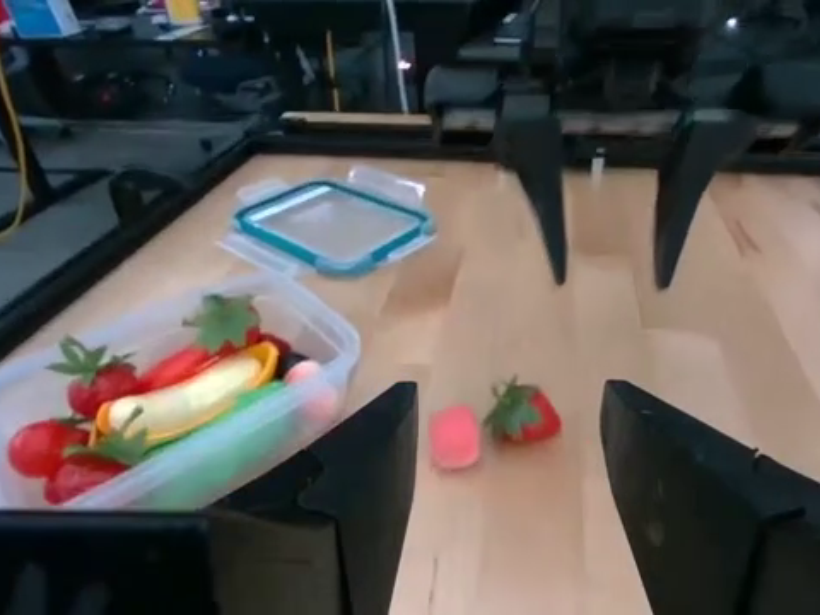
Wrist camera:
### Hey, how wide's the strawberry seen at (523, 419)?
Just about 1.4 inches.

